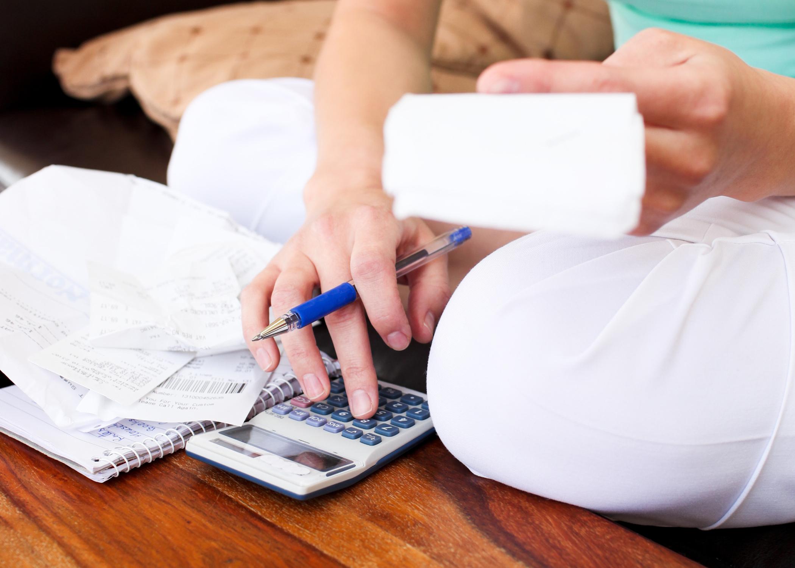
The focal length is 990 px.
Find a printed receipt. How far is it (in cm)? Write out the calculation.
Position in the image: (194, 393)
Endpoints: (78, 409), (265, 379)
Span in the image = √((265 - 78)² + (409 - 379)²) = 189 px
Actual span ≈ 11.2 cm
Depth = focal length × actual span / span in the image = 990 × 11.2 / 189 = 58.7 cm
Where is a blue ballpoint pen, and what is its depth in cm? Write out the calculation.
Position in the image: (350, 289)
Endpoints: (251, 340), (471, 231)
Span in the image = √((471 - 251)² + (340 - 231)²) = 246 px
Actual span ≈ 13.8 cm
Depth = focal length × actual span / span in the image = 990 × 13.8 / 246 = 55.5 cm
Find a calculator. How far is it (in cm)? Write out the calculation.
Position in the image: (316, 440)
Endpoints: (190, 455), (431, 422)
Span in the image = √((431 - 190)² + (455 - 422)²) = 243 px
Actual span ≈ 13.3 cm
Depth = focal length × actual span / span in the image = 990 × 13.3 / 243 = 54.2 cm
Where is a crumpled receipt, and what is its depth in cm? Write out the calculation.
Position in the image: (168, 307)
Endpoints: (90, 307), (239, 309)
Span in the image = √((239 - 90)² + (309 - 307)²) = 149 px
Actual span ≈ 9.6 cm
Depth = focal length × actual span / span in the image = 990 × 9.6 / 149 = 63.8 cm
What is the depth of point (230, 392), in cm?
58.9
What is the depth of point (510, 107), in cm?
40.0
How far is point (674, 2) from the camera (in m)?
0.671
